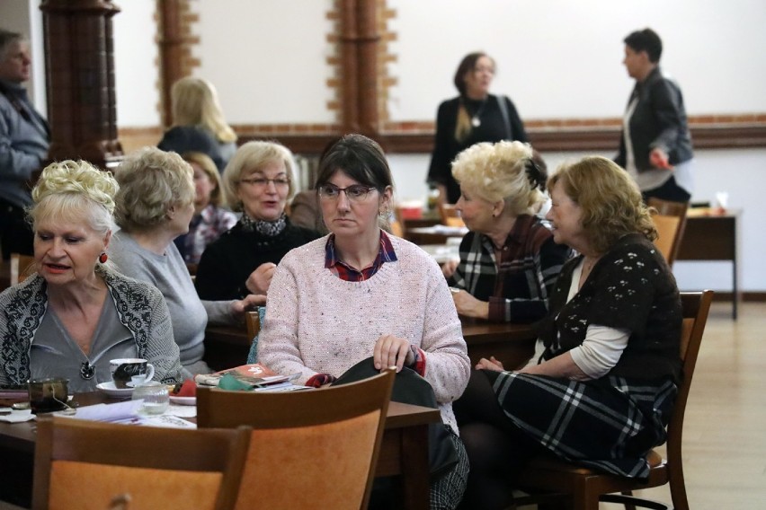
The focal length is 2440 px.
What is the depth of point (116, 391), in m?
5.61
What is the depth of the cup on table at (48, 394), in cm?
527.6
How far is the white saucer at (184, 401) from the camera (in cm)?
541.3
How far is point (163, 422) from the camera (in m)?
5.01
